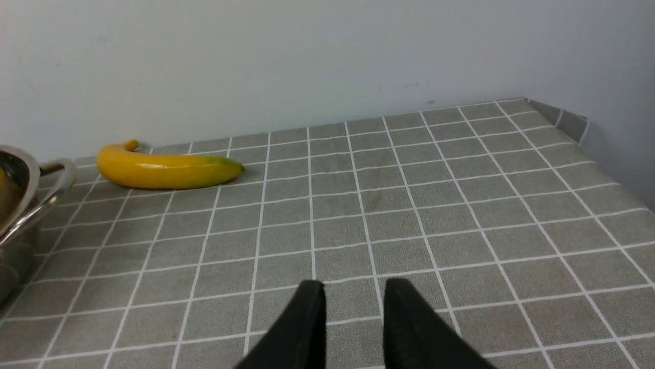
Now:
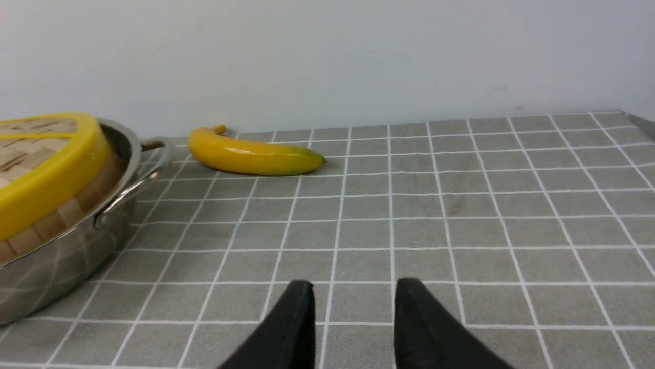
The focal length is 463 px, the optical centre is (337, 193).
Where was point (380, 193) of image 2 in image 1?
[301, 196]
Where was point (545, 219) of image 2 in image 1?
[456, 206]
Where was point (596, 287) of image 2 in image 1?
[503, 265]
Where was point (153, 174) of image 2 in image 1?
[52, 199]
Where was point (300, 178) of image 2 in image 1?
[218, 188]
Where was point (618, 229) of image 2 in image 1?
[521, 209]
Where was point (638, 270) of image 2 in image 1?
[540, 245]
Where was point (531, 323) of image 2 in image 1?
[444, 306]
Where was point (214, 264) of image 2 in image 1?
[128, 287]
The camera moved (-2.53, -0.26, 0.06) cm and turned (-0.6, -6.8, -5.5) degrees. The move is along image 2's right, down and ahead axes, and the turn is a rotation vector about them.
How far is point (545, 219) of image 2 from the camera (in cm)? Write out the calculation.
Match in image 1: (456, 206)
Lens distortion: small
Without the rotation = (456, 206) rotated by (0.6, 6.8, 5.5) degrees = (515, 216)
Parallax in x = 515 - 545 = -30 px
Pixels from centre = 515 - 337 = 178 px
Depth = (focal length * move right - pixels from centre * move ahead) / parallax = (463 * (-2.53) - 178 * 0.06) / (-30) = (-1171.39 - 10.68) / (-30) = -1182.07 / (-30) = 39.4 cm
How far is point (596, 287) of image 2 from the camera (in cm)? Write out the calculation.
Match in image 1: (503, 265)
Lens distortion: small
Without the rotation = (503, 265) rotated by (0.6, 6.8, 5.5) degrees = (560, 283)
Parallax in x = 560 - 596 = -36 px
Pixels from centre = 560 - 337 = 223 px
Depth = (focal length * move right - pixels from centre * move ahead) / parallax = (463 * (-2.53) - 223 * 0.06) / (-36) = (-1171.39 - 13.38) / (-36) = -1184.77 / (-36) = 32.9 cm
